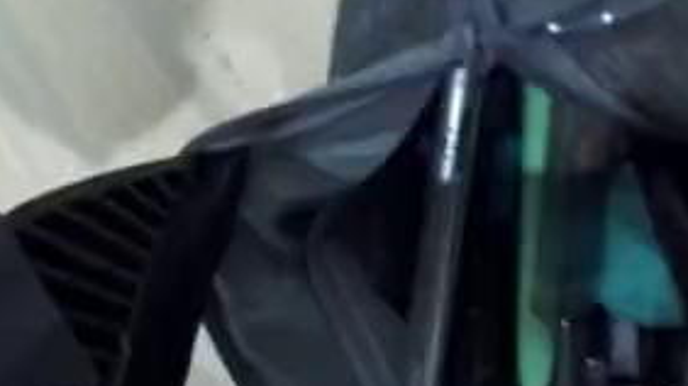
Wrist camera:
Is the spot at pixel (54, 384) or the spot at pixel (574, 340) the nearer one? spot at pixel (54, 384)
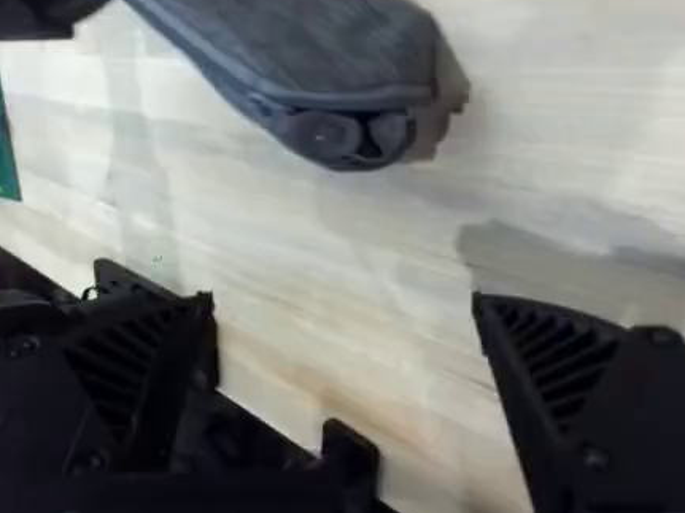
Is the spot at pixel (541, 207) or the spot at pixel (263, 418) the nearer one? spot at pixel (541, 207)
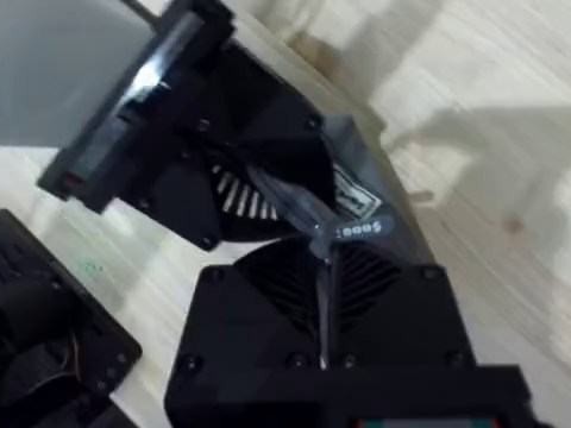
Is the spot at pixel (547, 262) or the spot at pixel (190, 381) the nearer one? spot at pixel (190, 381)
